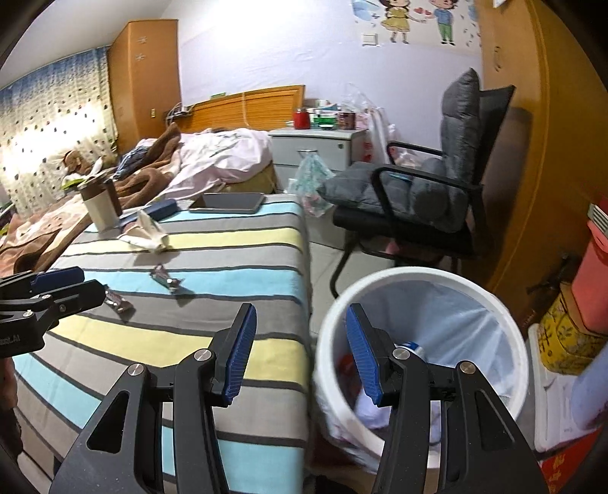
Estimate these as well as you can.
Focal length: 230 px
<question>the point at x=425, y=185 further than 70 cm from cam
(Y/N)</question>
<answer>N</answer>
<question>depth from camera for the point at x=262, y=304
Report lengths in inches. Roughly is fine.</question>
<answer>10 in</answer>
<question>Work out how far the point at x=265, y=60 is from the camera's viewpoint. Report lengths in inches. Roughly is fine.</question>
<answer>48 in</answer>
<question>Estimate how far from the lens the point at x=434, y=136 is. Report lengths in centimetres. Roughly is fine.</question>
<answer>99 cm</answer>
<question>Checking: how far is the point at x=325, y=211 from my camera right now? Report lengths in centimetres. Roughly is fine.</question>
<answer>102 cm</answer>
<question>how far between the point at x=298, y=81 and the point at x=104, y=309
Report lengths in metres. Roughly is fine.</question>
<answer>1.54 m</answer>
